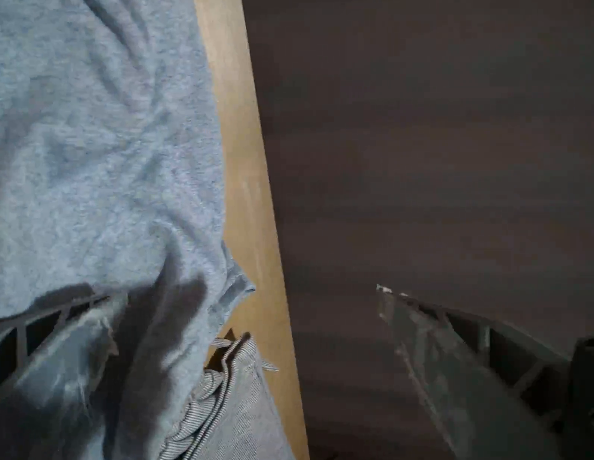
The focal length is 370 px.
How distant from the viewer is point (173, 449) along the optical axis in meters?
0.184

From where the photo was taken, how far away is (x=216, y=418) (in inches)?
8.55

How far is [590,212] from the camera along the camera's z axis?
708 mm

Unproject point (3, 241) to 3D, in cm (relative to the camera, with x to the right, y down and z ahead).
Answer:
(-8.6, 0.5, 9.4)

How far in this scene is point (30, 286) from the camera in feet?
0.329

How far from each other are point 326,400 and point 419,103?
928 mm

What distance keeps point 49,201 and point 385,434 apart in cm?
129.4

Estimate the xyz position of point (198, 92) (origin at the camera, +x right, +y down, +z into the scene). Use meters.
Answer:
(-0.048, -0.067, 0.169)

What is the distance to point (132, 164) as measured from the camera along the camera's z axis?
140 mm

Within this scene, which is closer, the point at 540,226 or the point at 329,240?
the point at 540,226

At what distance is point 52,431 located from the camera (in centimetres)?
7.0

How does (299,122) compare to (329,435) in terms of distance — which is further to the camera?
(329,435)

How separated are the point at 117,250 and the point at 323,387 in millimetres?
1136

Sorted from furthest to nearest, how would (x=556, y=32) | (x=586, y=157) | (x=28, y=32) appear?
(x=586, y=157), (x=556, y=32), (x=28, y=32)

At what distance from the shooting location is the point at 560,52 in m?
0.613

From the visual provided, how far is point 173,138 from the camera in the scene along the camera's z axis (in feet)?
0.534

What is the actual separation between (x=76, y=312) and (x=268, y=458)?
29.0 cm

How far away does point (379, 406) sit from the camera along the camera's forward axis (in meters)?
1.112

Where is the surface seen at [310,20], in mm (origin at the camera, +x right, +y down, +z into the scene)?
(35, -443, 727)

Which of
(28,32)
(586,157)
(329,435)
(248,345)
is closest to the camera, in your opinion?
(28,32)

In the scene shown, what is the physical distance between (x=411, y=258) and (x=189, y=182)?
78.3 centimetres

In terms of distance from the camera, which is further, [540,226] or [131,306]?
[540,226]

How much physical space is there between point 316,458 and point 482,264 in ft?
2.986
